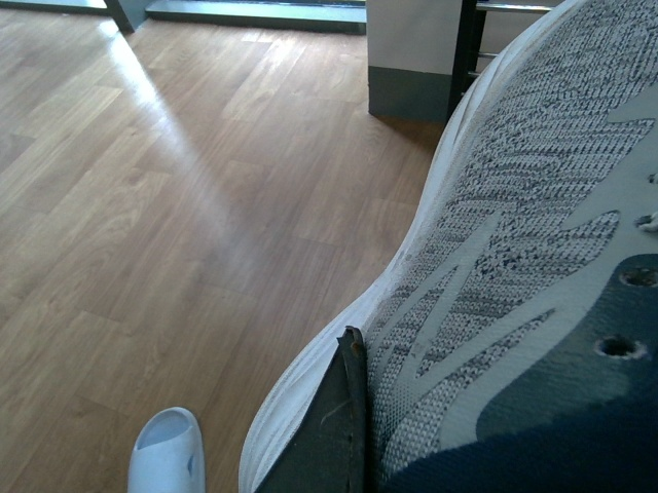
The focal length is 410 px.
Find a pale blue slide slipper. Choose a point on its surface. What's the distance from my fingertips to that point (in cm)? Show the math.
Where the fingertips would meet: at (365, 338), depth: about 10.2 cm
Pale blue slide slipper: at (162, 439), depth: about 49.5 cm
Forward = object depth - fingertip depth = 49.5 - 10.2 = 39.3 cm
Right of the fingertips: about -21.1 cm
Down from the fingertips: about 20.7 cm
Distance = sqrt(forward^2 + right^2 + down^2) = sqrt(39.3^2 + (-21.1)^2 + 20.7^2) = 49.2 cm
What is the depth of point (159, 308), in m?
0.67
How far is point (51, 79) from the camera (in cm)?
119.0
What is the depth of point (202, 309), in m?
0.65
